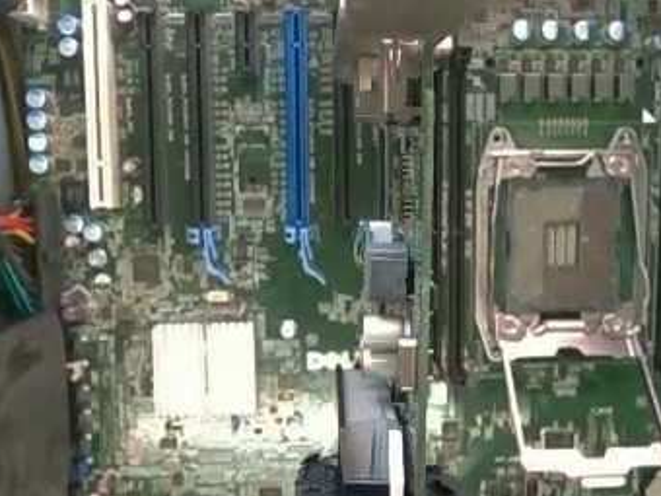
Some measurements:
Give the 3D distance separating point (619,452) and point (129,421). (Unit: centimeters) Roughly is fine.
About 21 centimeters, straight-line.
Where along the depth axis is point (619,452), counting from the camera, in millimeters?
Roughly 302 millimeters from the viewpoint.
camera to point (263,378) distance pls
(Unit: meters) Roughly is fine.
Its depth is about 0.34 meters.
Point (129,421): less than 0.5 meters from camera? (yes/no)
yes
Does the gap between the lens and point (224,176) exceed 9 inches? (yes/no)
yes
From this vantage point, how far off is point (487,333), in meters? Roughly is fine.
Estimated at 0.34 meters.
